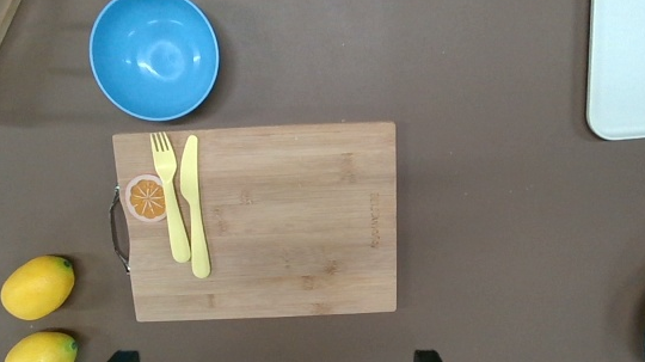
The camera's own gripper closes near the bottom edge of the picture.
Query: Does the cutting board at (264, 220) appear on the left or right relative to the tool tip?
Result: left
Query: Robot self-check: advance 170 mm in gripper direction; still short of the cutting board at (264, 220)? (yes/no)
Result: Yes
